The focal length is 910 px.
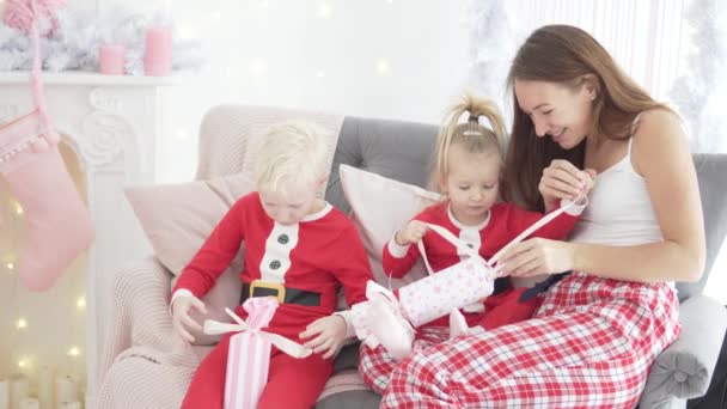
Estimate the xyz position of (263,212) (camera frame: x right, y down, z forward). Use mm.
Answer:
(-227, 18, 2062)

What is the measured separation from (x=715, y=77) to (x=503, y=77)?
0.68 m

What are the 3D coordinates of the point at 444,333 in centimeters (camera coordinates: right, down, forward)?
(17, 27, 193)

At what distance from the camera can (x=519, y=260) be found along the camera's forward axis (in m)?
1.76

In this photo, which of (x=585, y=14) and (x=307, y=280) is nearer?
(x=307, y=280)

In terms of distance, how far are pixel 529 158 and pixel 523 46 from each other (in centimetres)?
26

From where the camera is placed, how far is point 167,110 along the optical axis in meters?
2.96

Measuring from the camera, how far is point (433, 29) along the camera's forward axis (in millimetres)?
3027

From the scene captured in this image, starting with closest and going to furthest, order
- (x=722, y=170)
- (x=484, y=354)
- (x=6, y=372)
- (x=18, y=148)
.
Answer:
(x=484, y=354), (x=722, y=170), (x=18, y=148), (x=6, y=372)

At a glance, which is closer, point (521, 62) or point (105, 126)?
point (521, 62)

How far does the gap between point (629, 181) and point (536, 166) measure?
0.23 meters

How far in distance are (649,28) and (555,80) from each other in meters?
0.75

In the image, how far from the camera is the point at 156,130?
2633 mm

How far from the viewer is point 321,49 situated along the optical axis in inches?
123

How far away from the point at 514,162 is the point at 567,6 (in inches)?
31.8

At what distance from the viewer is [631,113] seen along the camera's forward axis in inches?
72.8

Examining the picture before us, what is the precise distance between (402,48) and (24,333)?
1.55 metres

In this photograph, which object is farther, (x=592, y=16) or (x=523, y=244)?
(x=592, y=16)

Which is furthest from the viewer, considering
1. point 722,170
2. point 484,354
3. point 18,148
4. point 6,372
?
point 6,372

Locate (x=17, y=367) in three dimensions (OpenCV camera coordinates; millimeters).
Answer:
(-1115, 526, 2916)

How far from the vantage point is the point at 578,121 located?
1.86 metres

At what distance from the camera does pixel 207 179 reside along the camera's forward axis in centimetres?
240

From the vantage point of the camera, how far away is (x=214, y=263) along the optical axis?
2047mm
